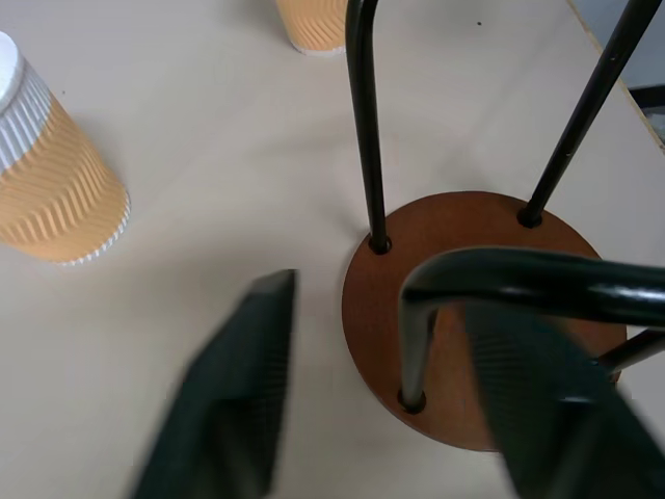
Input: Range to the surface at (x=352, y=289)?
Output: 17.9 centimeters.
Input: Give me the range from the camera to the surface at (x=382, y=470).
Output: 14.8 centimeters.
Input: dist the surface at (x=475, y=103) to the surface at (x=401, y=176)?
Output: 6.1 centimeters.
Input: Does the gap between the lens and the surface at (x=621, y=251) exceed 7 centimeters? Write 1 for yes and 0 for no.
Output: 1
